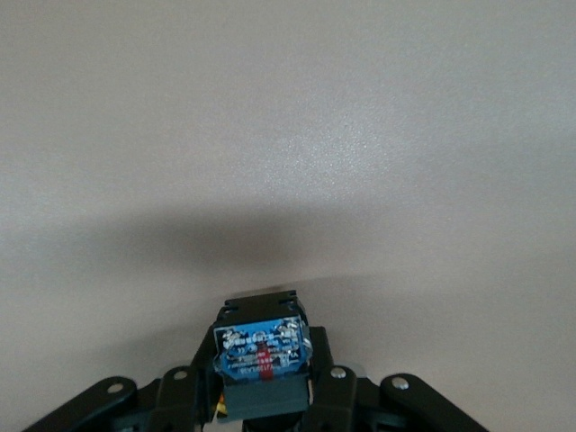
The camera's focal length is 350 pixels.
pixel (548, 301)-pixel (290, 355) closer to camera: Pixel (290, 355).
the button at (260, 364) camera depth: 129 millimetres.
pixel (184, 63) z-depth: 162 millimetres.
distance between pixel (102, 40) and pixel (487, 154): 191 millimetres.
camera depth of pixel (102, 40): 160 millimetres.
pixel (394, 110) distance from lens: 166 millimetres.
